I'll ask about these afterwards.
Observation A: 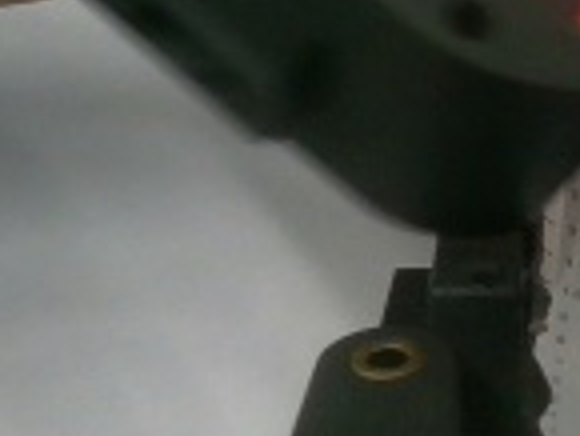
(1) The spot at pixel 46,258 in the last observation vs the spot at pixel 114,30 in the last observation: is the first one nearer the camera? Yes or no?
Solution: yes
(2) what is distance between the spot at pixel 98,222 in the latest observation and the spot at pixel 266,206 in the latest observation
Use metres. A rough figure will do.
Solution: 0.05 meters
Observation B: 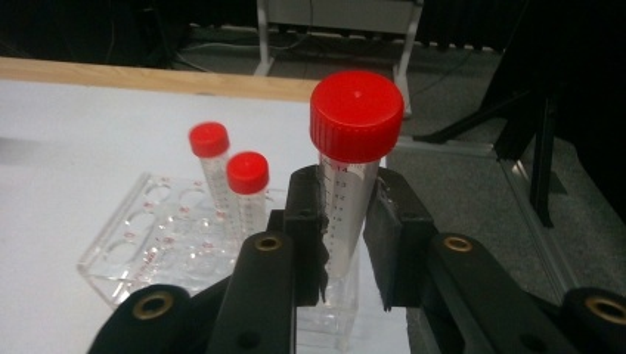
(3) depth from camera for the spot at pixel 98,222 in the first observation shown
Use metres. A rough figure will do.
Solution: 0.27 meters
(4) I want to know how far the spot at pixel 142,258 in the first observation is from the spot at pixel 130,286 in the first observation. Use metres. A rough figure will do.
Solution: 0.01 meters
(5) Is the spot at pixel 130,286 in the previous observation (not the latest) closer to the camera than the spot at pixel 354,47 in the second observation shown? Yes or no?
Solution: yes
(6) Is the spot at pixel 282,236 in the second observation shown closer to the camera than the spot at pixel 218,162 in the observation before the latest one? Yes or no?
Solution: yes
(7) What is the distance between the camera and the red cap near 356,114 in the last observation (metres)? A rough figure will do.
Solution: 0.06 meters
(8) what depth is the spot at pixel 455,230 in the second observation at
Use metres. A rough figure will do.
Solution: 1.05 meters
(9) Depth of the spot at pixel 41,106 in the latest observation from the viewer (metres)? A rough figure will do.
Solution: 0.40 meters
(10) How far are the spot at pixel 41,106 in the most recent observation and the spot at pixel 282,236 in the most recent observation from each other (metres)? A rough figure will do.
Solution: 0.48 meters
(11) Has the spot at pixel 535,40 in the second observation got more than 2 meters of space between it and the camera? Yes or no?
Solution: no
